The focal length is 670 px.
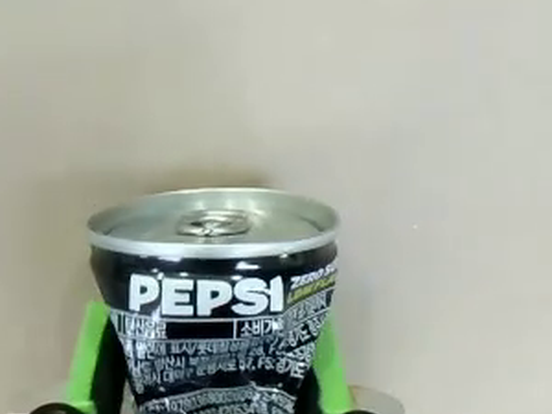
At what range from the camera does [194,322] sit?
0.119 m

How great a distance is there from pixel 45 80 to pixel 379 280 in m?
0.099

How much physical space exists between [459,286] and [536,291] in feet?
0.088

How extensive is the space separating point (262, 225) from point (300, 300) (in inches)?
0.65

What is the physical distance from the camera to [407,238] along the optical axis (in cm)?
17.5

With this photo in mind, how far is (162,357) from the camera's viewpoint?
0.120 meters

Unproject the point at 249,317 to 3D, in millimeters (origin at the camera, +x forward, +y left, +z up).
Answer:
(120, 5, -20)

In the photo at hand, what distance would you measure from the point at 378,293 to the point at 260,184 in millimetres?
44

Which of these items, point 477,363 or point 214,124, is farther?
point 477,363

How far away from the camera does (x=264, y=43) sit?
6.17 inches

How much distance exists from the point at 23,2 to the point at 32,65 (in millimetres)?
15

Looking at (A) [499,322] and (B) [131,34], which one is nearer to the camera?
(B) [131,34]

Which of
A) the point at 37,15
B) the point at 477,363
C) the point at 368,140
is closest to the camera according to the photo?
the point at 37,15

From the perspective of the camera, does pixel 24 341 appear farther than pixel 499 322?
No

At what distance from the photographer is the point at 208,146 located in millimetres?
160

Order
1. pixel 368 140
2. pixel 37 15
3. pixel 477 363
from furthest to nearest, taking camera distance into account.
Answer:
pixel 477 363, pixel 368 140, pixel 37 15

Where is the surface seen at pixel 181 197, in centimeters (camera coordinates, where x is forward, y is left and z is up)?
(13.9, 2.0, 0.2)

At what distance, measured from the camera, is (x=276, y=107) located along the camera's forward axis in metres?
0.161

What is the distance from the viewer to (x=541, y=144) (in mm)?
177

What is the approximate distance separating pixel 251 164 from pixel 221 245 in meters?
0.047

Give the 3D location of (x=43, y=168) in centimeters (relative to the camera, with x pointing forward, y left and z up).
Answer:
(15.3, 5.6, 0.9)

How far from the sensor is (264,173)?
16.3 cm

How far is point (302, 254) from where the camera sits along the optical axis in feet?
0.407
